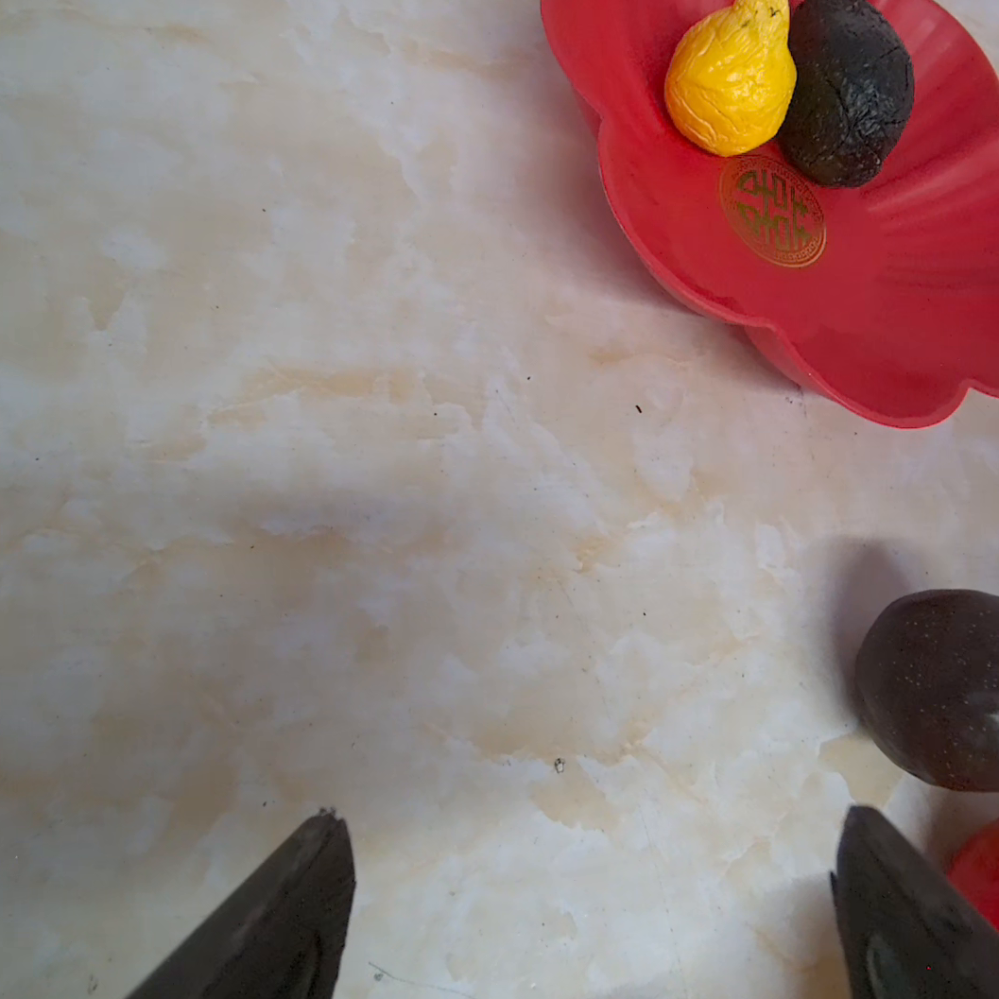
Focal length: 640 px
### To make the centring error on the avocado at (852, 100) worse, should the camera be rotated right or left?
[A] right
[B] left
B

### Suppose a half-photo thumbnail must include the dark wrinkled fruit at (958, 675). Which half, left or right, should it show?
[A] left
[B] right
B

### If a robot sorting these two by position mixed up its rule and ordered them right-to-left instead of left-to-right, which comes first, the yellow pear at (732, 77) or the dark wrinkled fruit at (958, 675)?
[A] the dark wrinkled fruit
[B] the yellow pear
A

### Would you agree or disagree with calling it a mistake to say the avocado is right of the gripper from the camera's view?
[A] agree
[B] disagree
B

